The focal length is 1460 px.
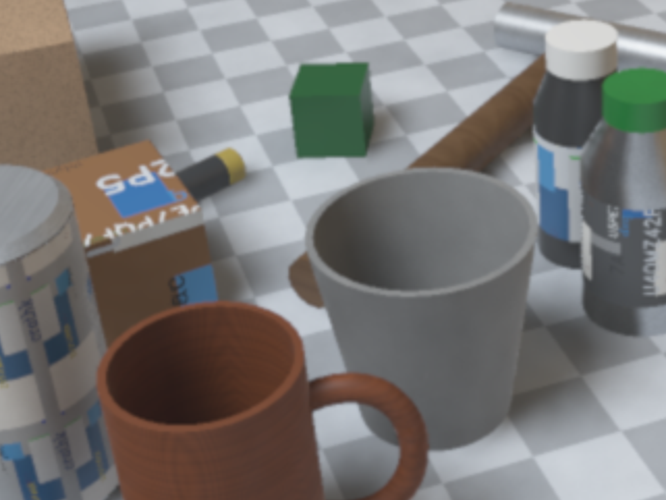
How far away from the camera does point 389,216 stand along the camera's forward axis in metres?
0.58

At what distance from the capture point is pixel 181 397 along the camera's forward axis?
508 mm

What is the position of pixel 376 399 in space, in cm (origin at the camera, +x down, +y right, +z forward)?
(4.8, 1.4, 47.0)

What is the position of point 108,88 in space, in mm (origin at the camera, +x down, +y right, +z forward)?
(-93, -129, 843)

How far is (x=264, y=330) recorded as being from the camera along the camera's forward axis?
48.9 cm

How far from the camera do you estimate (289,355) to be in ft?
1.58

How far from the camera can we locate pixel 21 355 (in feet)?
1.64

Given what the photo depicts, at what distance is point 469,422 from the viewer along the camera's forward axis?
55.1 cm

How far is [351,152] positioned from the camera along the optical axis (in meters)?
0.75

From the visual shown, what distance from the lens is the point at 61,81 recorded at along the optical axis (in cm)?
69.6

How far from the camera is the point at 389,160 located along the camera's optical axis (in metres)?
0.74
